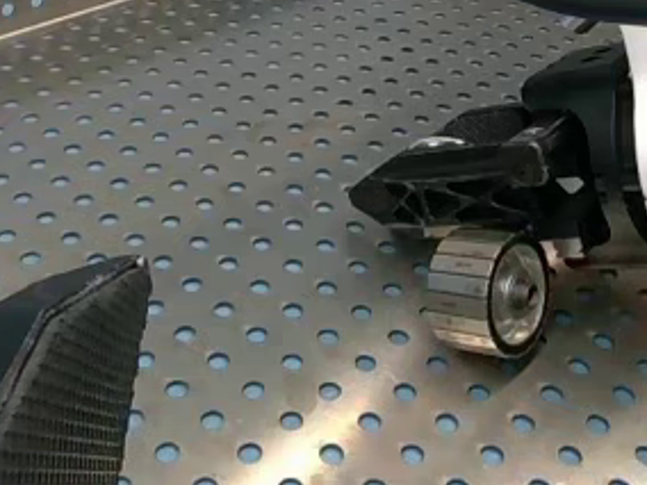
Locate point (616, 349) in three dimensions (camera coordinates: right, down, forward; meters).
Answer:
(0.092, 0.034, 0.284)

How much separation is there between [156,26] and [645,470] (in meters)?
0.30

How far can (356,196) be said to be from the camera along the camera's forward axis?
312mm

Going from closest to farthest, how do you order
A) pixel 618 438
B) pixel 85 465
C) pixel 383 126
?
pixel 85 465 < pixel 618 438 < pixel 383 126

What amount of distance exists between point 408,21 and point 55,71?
17.9cm

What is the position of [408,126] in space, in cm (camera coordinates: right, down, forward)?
(3.6, -5.0, 38.2)

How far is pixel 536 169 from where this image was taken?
0.25m

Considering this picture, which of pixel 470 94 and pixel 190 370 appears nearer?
pixel 190 370

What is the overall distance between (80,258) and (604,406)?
0.17 metres

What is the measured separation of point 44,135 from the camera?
1.169ft

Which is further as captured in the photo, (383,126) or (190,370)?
(383,126)

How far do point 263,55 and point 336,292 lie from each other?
16.2 centimetres

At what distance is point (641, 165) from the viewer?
0.815 ft

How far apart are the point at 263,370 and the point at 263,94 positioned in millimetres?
158

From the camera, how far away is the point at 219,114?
14.86 inches

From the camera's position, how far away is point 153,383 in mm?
264

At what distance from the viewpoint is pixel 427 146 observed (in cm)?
28.8

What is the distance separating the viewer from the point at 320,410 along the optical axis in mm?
261

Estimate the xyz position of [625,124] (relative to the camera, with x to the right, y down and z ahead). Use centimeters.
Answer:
(8.6, -3.4, 25.2)

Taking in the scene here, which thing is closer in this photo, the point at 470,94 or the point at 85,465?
the point at 85,465

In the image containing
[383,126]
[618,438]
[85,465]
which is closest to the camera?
[85,465]

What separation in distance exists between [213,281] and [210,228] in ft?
0.09

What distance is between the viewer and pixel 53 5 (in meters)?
0.43
